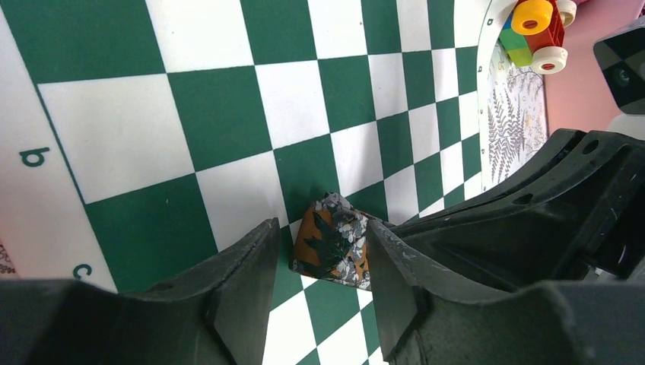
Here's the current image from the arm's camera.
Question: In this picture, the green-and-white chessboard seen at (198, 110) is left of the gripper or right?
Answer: left

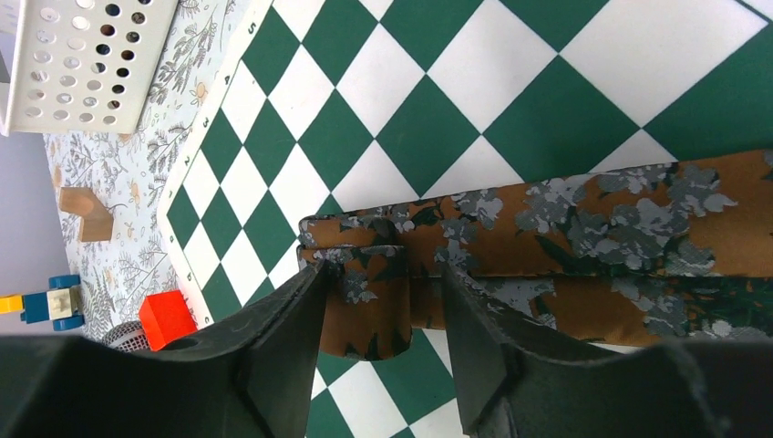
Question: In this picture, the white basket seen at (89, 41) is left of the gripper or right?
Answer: left

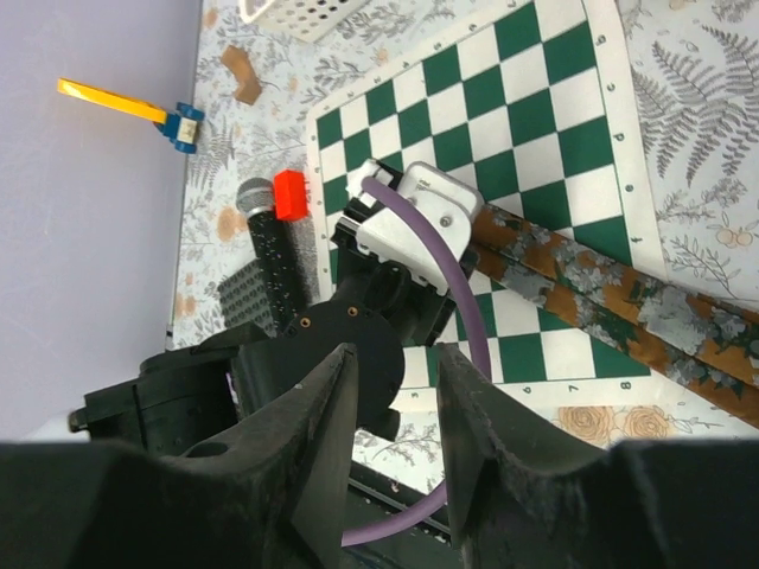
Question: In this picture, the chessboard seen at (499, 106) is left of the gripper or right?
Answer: right

